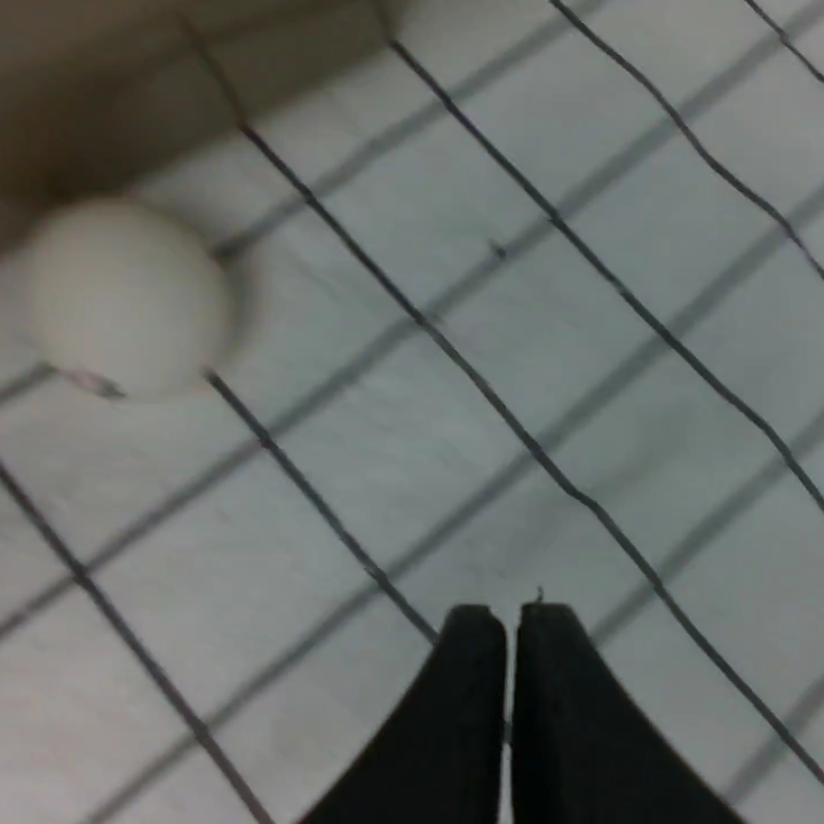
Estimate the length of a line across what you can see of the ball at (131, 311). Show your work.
Actual size ≈ 4.4 cm
Edges: (131, 199), (131, 401)
Size in pixels = 401 − 199 = 202 px
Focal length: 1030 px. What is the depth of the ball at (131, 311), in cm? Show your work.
Distance = focal length × actual size / size in pixels = 1030 × 4.4 / 202 = 22.4 cm
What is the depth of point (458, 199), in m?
0.280
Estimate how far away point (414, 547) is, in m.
0.253
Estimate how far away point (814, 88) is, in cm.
32.7
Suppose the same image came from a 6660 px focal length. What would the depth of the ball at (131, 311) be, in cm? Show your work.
Distance = focal length × actual size / size in pixels = 6660 × 4.4 / 202 = 145.1 cm
